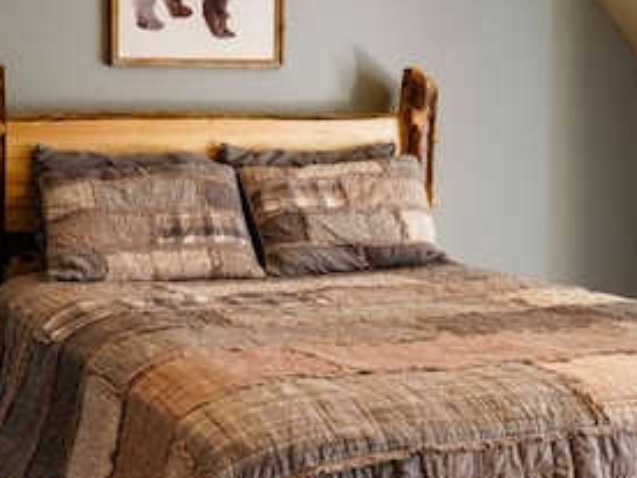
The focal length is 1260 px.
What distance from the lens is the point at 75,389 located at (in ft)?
8.38

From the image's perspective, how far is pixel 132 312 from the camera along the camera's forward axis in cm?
276

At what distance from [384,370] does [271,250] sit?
141 cm

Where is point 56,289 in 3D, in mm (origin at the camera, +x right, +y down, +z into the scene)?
(-667, 130, 3180)

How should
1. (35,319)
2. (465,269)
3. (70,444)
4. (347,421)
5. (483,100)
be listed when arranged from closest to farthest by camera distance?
1. (347,421)
2. (70,444)
3. (35,319)
4. (465,269)
5. (483,100)

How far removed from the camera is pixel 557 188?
15.0 feet

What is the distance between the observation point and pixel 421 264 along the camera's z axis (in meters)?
3.64

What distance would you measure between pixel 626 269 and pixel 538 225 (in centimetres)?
44

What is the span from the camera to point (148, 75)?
12.8ft

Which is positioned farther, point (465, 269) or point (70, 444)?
point (465, 269)

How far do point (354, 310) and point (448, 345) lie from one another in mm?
487

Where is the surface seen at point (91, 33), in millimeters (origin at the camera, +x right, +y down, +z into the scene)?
(-695, -628, 3809)

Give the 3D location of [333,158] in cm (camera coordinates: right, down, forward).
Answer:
(5, -25, 390)

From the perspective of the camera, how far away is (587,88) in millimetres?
4599

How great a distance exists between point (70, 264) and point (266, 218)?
0.60m

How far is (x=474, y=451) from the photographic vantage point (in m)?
1.95

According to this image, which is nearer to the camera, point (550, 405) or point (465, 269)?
point (550, 405)

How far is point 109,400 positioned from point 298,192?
1.42m

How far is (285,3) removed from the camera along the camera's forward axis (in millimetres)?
4055

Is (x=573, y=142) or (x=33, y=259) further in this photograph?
(x=573, y=142)

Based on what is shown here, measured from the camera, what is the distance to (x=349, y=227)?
3.59 m

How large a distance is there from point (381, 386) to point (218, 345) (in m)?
0.43

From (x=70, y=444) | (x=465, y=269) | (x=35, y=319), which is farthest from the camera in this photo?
(x=465, y=269)
